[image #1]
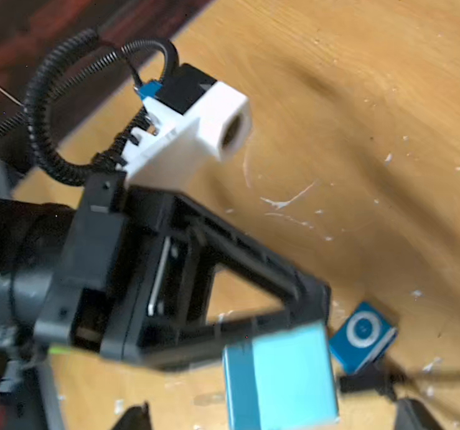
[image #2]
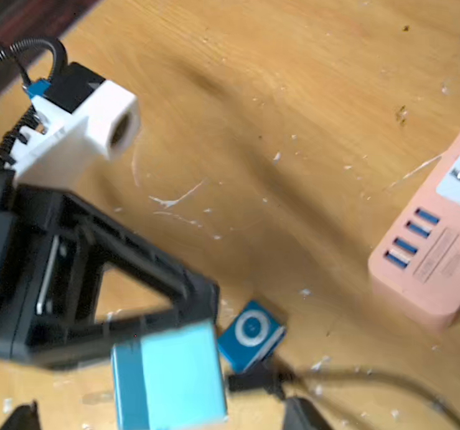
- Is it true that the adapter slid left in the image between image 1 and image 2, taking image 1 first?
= yes
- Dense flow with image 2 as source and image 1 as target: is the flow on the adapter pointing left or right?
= right
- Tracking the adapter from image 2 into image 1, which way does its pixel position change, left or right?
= right
